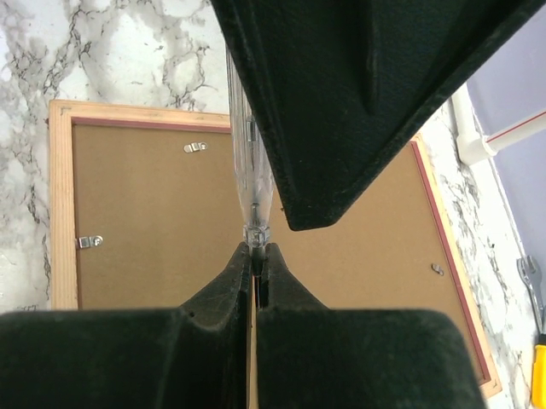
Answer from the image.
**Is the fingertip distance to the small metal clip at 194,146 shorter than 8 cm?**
No

